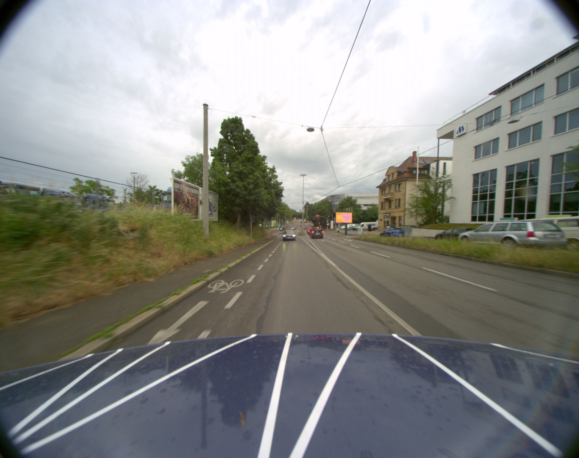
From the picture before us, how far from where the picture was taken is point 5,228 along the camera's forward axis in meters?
4.46

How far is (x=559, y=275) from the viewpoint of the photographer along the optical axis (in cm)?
660

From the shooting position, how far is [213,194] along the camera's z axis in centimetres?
1965

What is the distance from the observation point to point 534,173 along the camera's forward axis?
2239cm

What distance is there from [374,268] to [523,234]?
7.29 metres

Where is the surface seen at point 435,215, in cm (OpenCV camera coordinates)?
(2096, -229, 2942)

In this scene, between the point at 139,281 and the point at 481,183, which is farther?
the point at 481,183

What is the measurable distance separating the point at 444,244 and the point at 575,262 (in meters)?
6.05

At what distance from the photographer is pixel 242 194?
1938 centimetres

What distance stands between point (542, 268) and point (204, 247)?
47.4ft

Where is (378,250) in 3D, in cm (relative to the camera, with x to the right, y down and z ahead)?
(693, 150, 1596)

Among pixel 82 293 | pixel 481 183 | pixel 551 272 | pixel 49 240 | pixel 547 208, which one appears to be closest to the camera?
pixel 82 293

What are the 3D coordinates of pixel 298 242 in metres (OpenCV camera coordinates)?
(1.01, 1.40, 25.75)

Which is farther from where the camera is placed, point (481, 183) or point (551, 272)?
point (481, 183)

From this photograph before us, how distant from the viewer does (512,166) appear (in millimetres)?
21233

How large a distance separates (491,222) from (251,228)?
29638 mm

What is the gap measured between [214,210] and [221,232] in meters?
4.81

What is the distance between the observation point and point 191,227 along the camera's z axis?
12428 millimetres

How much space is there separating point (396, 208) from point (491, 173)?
19817mm

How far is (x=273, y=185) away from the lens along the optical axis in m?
31.6

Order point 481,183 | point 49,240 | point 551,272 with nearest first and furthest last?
point 49,240 < point 551,272 < point 481,183

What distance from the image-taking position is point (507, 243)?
9.69 metres

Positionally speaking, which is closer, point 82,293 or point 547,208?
point 82,293
